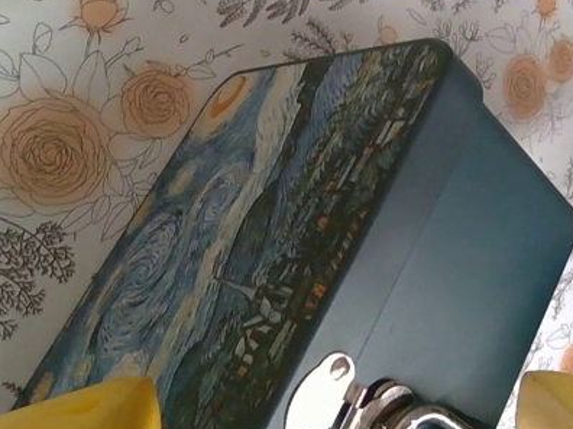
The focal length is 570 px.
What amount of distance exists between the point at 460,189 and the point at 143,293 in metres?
0.102

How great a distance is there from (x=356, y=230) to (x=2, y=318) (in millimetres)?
145

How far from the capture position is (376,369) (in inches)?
4.92

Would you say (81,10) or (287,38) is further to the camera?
(287,38)

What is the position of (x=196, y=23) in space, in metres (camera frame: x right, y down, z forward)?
(-0.036, -0.076, 0.225)

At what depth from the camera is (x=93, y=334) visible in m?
0.191

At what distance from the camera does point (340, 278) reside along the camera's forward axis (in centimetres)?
11.8

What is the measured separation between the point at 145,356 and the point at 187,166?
0.249 ft

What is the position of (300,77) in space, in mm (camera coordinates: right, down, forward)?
(5, -44, 179)

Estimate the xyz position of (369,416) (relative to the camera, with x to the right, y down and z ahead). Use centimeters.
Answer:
(1.8, 4.5, 12.5)

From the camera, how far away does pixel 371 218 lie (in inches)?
4.70

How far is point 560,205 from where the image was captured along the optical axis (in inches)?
6.03

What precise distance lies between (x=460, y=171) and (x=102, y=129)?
0.454ft

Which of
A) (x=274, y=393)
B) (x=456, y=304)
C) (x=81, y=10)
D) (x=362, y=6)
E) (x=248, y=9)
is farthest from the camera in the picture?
(x=362, y=6)

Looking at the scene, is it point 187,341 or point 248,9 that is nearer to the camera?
point 187,341

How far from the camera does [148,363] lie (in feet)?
0.508

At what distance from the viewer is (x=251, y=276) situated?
0.140 m

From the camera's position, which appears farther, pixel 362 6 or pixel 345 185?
pixel 362 6

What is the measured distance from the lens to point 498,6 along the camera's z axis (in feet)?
1.006

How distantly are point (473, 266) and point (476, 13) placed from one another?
212 millimetres

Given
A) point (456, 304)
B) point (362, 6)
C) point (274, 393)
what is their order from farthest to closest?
point (362, 6)
point (456, 304)
point (274, 393)

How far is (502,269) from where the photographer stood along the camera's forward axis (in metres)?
0.143

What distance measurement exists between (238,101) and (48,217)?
79 millimetres
